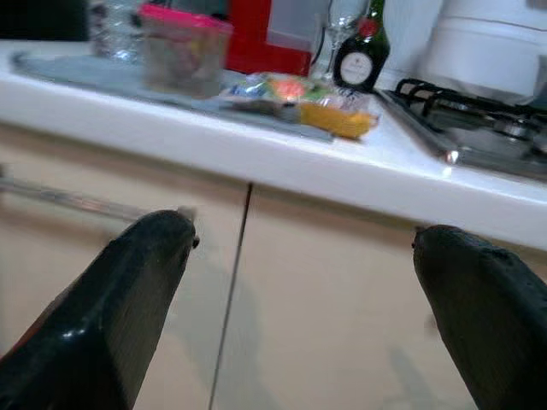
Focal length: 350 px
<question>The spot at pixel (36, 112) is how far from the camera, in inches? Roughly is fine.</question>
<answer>10 in</answer>
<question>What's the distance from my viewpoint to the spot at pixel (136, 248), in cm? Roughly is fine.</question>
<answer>7 cm</answer>
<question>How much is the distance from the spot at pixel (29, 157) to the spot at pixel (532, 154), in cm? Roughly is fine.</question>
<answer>44 cm</answer>
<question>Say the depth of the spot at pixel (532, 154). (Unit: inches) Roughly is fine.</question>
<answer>12 in</answer>
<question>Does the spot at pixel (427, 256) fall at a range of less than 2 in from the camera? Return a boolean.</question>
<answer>False</answer>
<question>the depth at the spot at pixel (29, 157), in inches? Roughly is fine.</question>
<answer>12 in</answer>
